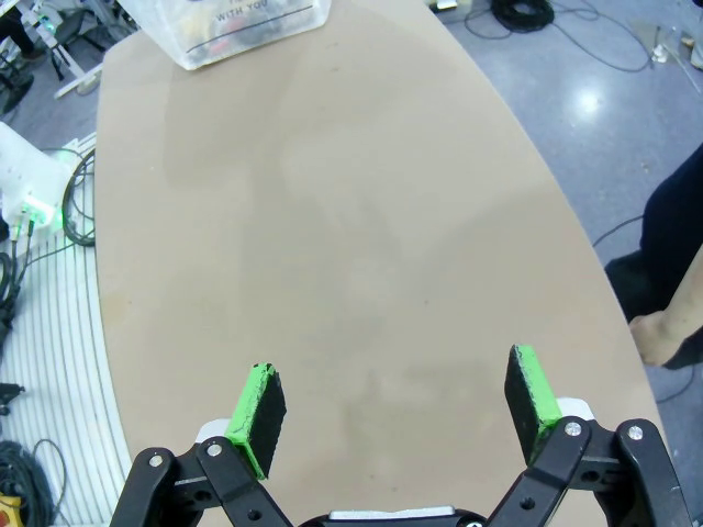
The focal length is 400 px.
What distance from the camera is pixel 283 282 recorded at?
1.429 ft

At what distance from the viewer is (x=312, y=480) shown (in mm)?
369

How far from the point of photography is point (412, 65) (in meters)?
0.509

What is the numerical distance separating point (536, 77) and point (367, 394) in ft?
5.202

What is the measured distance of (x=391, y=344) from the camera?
40.4 centimetres

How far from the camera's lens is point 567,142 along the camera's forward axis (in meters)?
1.315

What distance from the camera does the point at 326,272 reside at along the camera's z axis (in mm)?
434

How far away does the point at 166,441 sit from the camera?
39.6 centimetres

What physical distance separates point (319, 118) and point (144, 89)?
1.090ft

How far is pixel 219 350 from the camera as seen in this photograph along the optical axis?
1.383 ft

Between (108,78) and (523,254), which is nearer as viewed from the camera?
(523,254)

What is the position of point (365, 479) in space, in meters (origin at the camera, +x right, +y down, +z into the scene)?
(0.013, 0.212, 0.365)

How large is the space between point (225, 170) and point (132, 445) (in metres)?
0.370

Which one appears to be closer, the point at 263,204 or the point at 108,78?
the point at 263,204

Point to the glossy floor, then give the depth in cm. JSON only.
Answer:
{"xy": [583, 105], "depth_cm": 135.2}

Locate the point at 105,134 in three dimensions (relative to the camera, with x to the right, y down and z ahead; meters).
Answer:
(-0.410, -0.227, 0.542)

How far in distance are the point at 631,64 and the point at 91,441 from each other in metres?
2.410

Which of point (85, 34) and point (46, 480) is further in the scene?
point (85, 34)
